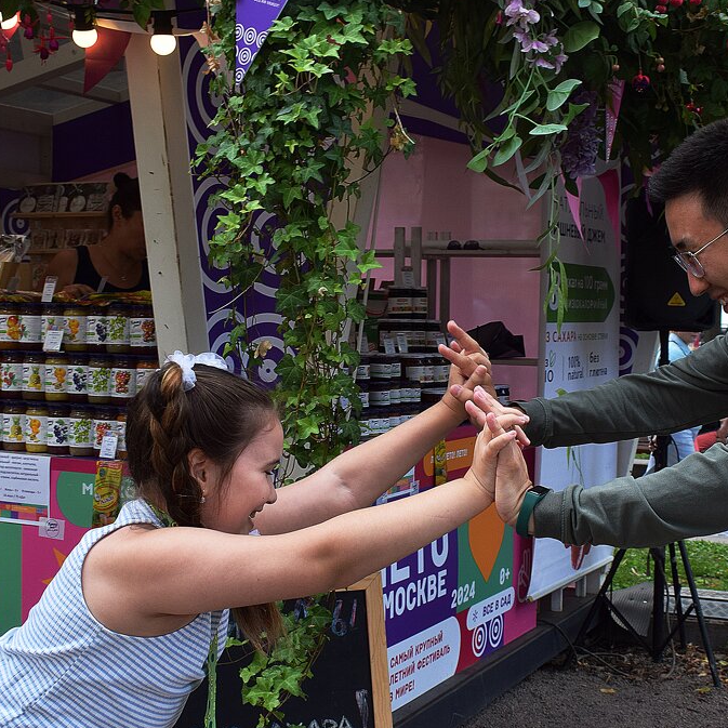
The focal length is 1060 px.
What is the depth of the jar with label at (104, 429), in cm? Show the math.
Edge pixels: (103, 406), (105, 459)
Real size ≈ 19.1 cm
Size in pixels = √((105 − 103)² + (459 − 406)²) = 53 px
Distance from the camera = focal length × real size / size in pixels = 1060 × 19.1 / 53 = 382.0 cm
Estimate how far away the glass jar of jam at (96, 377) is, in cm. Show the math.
Edge pixels: (98, 355), (98, 404)
Real size ≈ 17.6 cm
Size in pixels = 404 − 355 = 49 px
Distance from the camera = focal length × real size / size in pixels = 1060 × 17.6 / 49 = 380.7 cm
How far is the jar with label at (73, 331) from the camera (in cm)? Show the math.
Edge pixels: (75, 306), (74, 351)
Real size ≈ 16.4 cm
Size in pixels = √((75 − 74)² + (351 − 306)²) = 45 px
Distance from the camera = focal length × real size / size in pixels = 1060 × 16.4 / 45 = 386.3 cm
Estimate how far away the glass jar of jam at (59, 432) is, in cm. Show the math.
Edge pixels: (58, 403), (57, 454)
Real size ≈ 18.6 cm
Size in pixels = √((58 − 57)² + (454 − 403)²) = 51 px
Distance from the camera = focal length × real size / size in pixels = 1060 × 18.6 / 51 = 386.6 cm
